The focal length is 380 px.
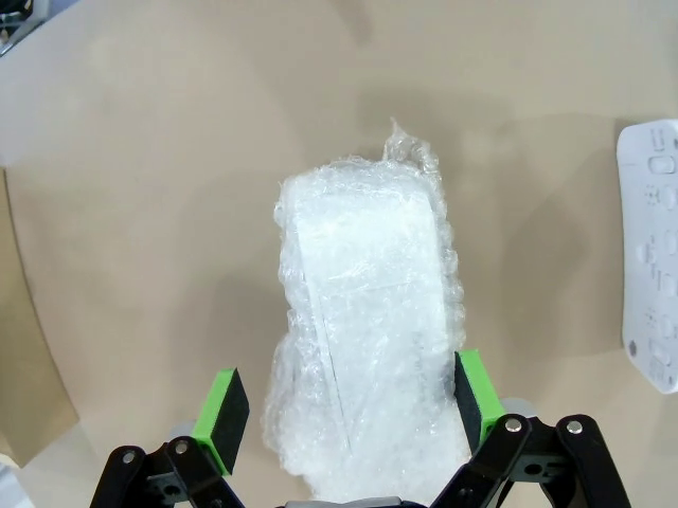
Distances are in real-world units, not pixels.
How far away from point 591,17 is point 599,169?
0.10 m

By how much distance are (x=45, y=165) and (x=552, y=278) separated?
36.1 centimetres

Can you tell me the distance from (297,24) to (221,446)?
20.7cm

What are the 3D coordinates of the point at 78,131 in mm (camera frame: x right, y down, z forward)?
(-189, -92, 219)

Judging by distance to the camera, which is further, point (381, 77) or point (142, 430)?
point (142, 430)

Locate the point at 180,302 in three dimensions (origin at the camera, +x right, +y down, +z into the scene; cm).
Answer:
(-10.4, 2.7, 23.1)

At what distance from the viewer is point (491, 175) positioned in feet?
0.62

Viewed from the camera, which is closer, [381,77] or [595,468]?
[595,468]

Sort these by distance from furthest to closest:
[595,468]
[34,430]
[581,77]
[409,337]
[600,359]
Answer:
[34,430] > [600,359] > [581,77] > [409,337] > [595,468]

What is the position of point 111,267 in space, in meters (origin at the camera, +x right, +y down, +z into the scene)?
(-0.160, 0.005, 0.235)

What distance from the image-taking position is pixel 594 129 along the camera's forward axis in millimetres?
174

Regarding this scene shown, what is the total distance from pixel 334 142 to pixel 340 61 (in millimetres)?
45

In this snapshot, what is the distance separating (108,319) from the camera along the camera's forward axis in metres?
0.24

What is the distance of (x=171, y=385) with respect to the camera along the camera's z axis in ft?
0.81

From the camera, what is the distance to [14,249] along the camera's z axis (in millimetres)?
242

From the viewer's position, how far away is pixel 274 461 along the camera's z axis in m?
0.25

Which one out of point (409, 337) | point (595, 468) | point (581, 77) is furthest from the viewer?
point (581, 77)

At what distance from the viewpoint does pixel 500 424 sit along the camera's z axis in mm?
93

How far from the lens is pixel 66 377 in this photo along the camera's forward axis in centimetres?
26.7

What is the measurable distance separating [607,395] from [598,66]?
0.21 metres

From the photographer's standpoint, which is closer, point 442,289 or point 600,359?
point 442,289

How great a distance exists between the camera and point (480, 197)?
7.58 inches

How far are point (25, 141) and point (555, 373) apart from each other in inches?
16.80
